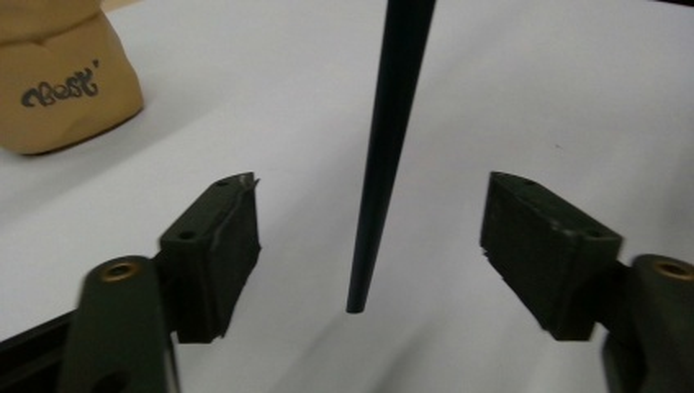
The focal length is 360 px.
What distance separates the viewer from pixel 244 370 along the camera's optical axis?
0.12 metres

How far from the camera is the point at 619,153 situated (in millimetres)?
199

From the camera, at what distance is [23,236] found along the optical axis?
0.16m

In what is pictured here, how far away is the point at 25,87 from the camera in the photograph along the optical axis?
168 mm

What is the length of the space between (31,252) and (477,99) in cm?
25.2

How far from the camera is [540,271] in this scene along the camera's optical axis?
77 mm

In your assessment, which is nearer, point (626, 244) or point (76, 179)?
point (626, 244)

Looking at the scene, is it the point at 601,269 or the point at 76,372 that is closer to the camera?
the point at 76,372

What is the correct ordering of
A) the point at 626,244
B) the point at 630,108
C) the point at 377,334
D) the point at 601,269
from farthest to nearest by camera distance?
1. the point at 630,108
2. the point at 626,244
3. the point at 377,334
4. the point at 601,269

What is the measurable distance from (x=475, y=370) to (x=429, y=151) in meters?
0.12

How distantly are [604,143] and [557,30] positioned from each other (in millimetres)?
156

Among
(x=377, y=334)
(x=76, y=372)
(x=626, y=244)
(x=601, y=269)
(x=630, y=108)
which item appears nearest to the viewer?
(x=76, y=372)

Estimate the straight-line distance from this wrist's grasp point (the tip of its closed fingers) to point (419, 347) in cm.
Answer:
5.7

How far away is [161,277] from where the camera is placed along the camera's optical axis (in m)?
0.07

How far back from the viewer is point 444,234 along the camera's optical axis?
0.16m

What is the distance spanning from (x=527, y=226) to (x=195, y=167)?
6.44 inches

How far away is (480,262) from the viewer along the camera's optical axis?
0.15 m

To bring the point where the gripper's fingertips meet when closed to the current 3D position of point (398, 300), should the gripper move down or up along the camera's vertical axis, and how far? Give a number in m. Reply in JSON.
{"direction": "down", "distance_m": 0.039}

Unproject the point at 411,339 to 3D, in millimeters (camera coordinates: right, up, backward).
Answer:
(24, -52, -129)

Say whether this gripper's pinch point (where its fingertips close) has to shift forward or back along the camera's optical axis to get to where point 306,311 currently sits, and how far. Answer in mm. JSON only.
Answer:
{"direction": "forward", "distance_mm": 24}

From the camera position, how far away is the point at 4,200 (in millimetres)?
172

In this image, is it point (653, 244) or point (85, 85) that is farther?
point (85, 85)

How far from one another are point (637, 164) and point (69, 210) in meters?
0.29

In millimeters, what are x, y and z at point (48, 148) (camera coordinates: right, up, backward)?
(-160, 26, -189)

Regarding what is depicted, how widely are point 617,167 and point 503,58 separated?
124 millimetres

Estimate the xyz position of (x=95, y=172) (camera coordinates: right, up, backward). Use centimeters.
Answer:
(-13.2, 1.3, -18.5)

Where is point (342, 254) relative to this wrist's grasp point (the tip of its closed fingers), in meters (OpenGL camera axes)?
(-0.012, -0.023, -0.042)
